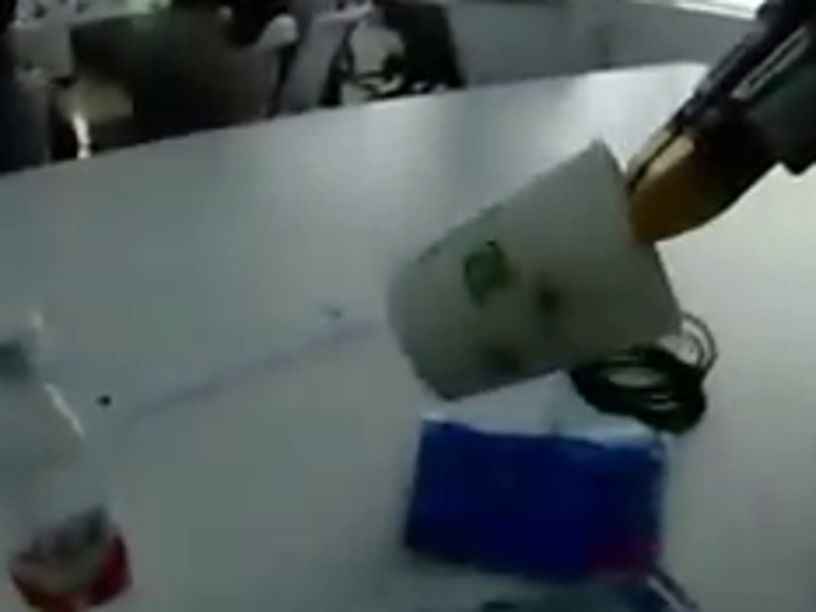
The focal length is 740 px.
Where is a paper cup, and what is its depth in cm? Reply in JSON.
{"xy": [534, 288], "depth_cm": 22.5}
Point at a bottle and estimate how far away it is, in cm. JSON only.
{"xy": [36, 473], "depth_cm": 21.4}
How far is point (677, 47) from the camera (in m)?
2.410
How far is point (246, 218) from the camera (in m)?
0.725
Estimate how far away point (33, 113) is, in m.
0.990
